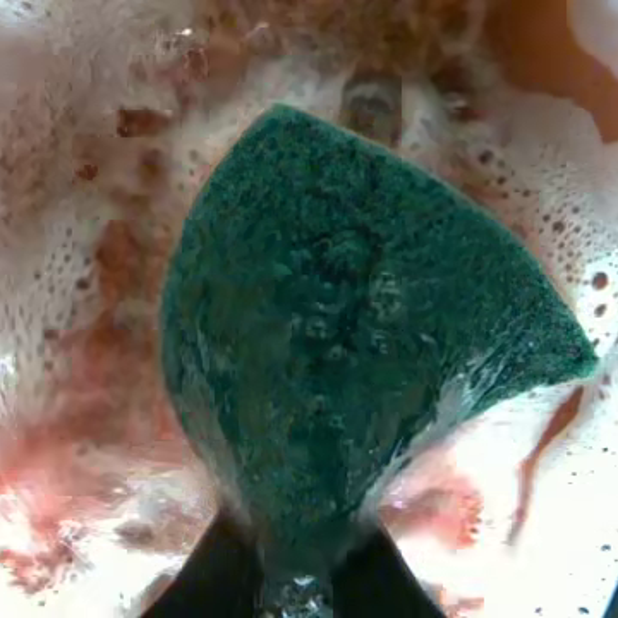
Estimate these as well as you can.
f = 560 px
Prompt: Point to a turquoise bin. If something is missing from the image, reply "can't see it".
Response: can't see it

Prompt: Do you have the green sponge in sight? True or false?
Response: true

